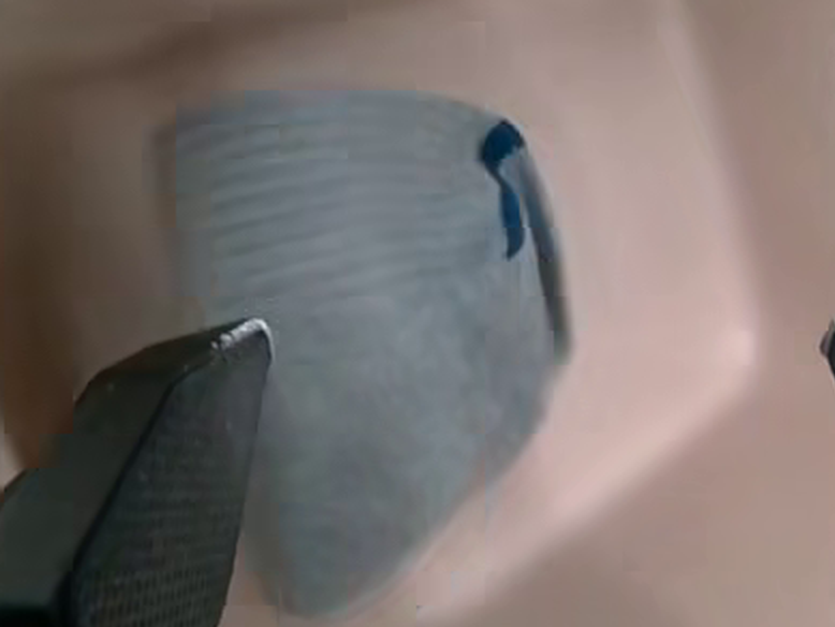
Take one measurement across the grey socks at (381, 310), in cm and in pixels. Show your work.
Actual size: about 10.5 cm
Endpoints: (322, 90), (441, 527)
Size in the image = sqrt((441 - 322)^2 + (527 - 90)^2) = 453 px
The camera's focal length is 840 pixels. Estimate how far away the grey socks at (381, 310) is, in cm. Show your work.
Distance from the camera = focal length * actual size / size in the image = 840 * 10.5 / 453 = 19.5 cm
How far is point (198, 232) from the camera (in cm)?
15.8
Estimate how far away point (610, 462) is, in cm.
23.9
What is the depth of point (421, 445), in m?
0.193
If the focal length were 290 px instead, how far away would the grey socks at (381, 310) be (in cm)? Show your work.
Distance from the camera = focal length * actual size / size in the image = 290 * 10.5 / 453 = 6.7 cm
